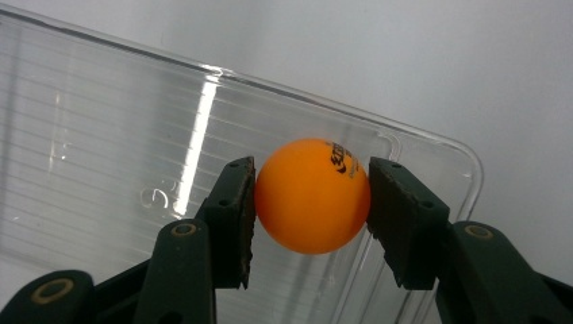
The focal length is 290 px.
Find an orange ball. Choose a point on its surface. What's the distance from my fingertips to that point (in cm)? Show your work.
Where the fingertips would meet: at (311, 181), depth ≈ 11.4 cm
Orange ball: at (312, 185), depth ≈ 8.1 cm
Ahead = object depth − fingertip depth = 8.1 − 11.4 = -3.3 cm
Right of the fingertips ≈ -0.2 cm
Down from the fingertips ≈ -0.1 cm
Straight-line distance = √(ahead² + right² + down²) = √((-3.3)² + (-0.2)² + (-0.1)²) = 3.3 cm
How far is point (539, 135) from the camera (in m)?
0.154
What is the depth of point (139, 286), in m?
0.064
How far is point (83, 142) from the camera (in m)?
0.184
